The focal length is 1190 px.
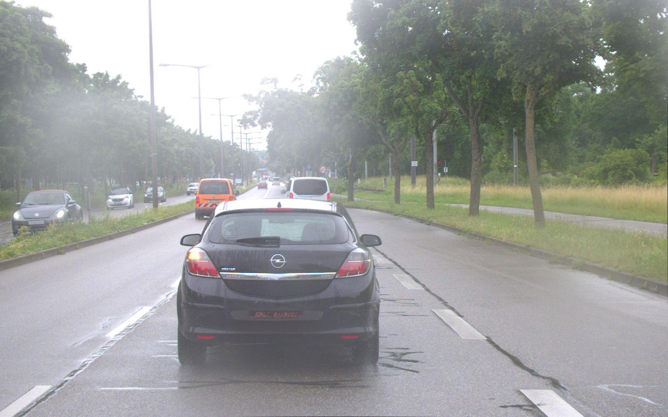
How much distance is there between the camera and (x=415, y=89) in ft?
178

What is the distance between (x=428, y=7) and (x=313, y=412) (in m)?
34.8

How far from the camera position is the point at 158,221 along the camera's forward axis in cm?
4343

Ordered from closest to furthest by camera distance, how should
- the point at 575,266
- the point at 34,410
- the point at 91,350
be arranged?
the point at 34,410
the point at 91,350
the point at 575,266

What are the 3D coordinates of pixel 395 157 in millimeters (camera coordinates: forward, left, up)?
(78506, -4159, 3035)

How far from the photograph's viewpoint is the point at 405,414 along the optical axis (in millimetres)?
8456

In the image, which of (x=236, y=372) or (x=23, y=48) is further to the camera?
(x=23, y=48)

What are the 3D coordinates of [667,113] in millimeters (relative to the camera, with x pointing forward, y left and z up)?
(21464, -6043, 1626)

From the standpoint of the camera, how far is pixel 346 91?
77577 mm

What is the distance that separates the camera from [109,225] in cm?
3658

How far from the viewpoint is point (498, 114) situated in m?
46.9

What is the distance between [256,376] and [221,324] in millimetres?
491

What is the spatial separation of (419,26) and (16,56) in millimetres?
23255

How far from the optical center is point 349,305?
901 centimetres

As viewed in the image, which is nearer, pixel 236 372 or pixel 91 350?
pixel 236 372

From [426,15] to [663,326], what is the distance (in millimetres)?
30396

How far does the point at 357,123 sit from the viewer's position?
77.1 meters

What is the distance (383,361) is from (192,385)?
1.45m

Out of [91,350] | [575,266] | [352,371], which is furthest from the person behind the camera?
[575,266]

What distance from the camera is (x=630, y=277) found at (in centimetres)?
1966

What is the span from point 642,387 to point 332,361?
8.15 ft

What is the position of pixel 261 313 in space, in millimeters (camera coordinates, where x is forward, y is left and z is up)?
(8947, 528, -812)

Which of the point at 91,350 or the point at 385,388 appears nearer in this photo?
the point at 385,388
